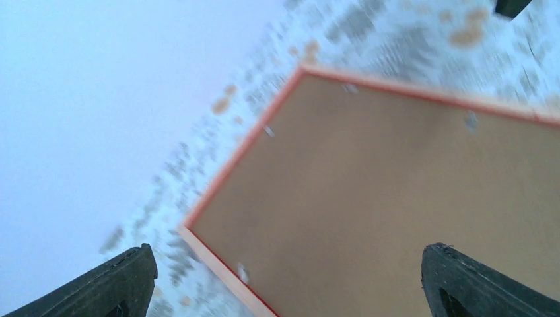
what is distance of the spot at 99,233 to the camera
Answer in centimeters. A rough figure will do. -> ~49 cm
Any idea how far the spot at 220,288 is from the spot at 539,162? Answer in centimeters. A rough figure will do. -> ~38 cm
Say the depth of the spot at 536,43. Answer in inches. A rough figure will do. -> ~13 in
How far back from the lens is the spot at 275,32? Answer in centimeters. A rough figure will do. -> ~60 cm
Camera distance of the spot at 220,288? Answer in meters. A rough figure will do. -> ~0.36 m
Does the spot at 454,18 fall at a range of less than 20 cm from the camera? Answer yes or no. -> no
